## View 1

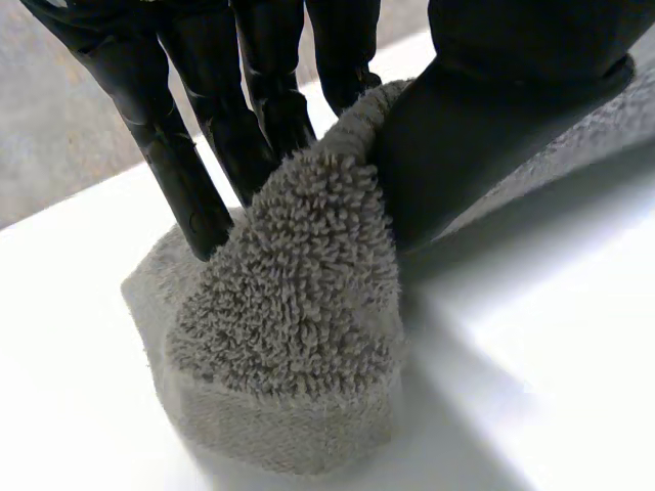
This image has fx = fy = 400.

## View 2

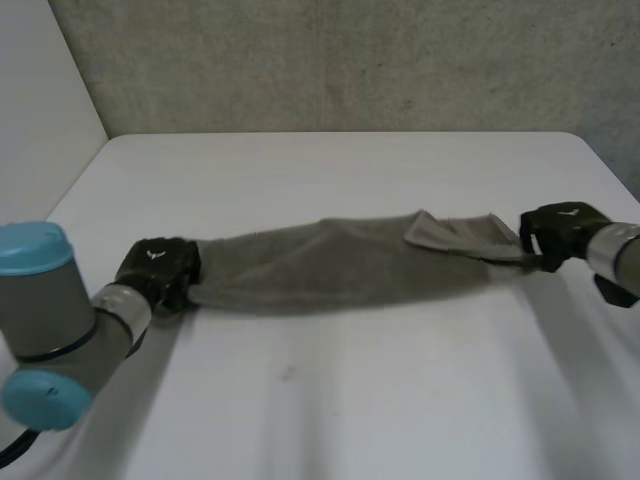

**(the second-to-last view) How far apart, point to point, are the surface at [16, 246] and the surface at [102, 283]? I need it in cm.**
21.1cm.

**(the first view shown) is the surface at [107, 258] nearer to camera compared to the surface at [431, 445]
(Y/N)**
N.

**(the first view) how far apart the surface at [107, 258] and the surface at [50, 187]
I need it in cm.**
24.6cm.

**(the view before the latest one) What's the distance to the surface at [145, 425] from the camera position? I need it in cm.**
26.1cm.

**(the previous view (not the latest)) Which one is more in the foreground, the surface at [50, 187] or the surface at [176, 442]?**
The surface at [176, 442].

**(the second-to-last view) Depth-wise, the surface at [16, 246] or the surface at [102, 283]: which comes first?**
The surface at [102, 283].

